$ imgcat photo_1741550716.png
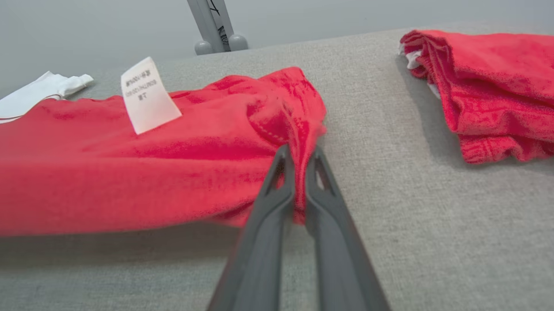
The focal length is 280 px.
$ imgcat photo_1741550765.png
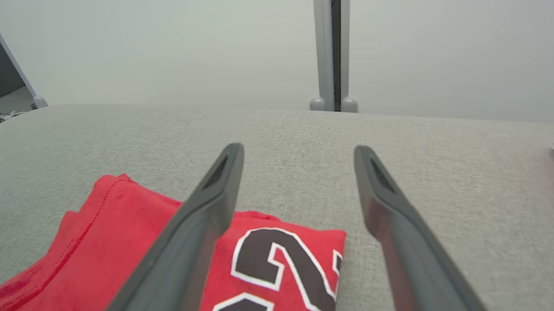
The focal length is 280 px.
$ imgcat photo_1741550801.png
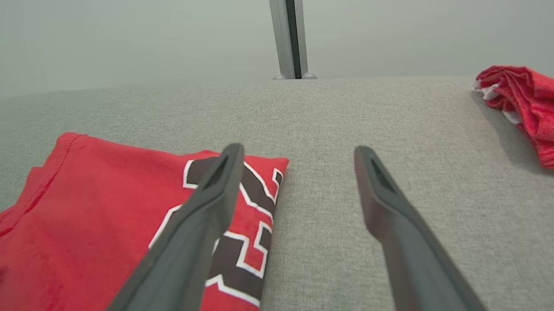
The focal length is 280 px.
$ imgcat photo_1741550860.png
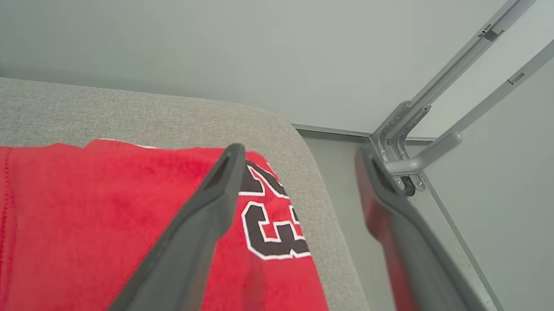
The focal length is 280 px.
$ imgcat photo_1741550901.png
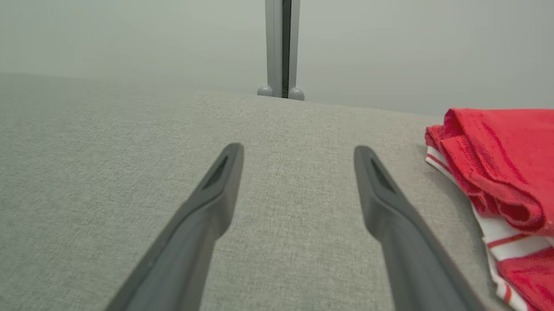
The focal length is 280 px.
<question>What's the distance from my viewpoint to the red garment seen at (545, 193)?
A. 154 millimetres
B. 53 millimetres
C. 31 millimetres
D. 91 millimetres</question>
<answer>A</answer>
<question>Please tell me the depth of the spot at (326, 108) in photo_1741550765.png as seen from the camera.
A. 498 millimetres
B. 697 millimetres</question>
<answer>B</answer>
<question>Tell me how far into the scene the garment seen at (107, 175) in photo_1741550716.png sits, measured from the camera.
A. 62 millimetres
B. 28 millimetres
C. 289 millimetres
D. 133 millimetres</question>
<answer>D</answer>
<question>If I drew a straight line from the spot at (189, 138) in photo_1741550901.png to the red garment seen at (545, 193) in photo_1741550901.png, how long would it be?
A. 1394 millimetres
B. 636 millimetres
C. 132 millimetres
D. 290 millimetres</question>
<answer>D</answer>
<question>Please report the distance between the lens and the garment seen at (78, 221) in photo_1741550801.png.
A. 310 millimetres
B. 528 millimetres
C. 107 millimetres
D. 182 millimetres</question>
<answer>D</answer>
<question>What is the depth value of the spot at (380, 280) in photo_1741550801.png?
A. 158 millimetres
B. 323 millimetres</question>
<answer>A</answer>
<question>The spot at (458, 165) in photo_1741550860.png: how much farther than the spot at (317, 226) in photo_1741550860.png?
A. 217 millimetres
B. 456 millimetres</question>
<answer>B</answer>
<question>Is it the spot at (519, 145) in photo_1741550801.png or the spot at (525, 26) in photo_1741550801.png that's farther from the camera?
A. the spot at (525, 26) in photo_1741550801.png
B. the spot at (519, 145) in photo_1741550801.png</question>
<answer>A</answer>
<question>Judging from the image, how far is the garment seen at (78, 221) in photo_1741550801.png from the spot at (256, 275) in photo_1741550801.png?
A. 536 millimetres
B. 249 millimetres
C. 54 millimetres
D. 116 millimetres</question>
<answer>D</answer>
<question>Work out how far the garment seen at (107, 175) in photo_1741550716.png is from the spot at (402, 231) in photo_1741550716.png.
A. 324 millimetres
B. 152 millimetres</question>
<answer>B</answer>
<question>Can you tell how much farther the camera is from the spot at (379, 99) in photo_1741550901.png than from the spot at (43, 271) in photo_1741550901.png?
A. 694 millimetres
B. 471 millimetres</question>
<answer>B</answer>
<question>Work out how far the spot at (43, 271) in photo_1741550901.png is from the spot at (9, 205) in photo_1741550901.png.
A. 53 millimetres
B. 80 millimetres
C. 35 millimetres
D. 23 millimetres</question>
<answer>B</answer>
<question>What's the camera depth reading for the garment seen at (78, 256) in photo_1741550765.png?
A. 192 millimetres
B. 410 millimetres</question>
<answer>A</answer>
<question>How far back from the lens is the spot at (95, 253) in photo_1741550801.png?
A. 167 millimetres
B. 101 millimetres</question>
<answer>A</answer>
